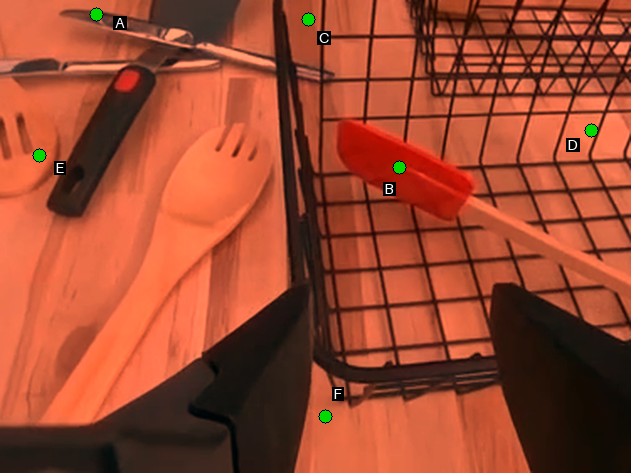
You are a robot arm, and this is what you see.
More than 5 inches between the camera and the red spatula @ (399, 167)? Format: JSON {"estimate": true}
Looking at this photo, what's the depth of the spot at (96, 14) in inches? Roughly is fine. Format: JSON {"estimate_in": 17}
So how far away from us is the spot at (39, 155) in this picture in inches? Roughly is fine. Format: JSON {"estimate_in": 14}
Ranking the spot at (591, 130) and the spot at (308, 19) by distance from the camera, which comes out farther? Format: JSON {"estimate": "spot at (308, 19)"}
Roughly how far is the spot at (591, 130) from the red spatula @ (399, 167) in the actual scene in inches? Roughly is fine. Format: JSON {"estimate_in": 7}
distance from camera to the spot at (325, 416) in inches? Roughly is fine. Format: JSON {"estimate_in": 11}
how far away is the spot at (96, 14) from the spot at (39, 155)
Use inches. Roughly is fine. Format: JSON {"estimate_in": 6}
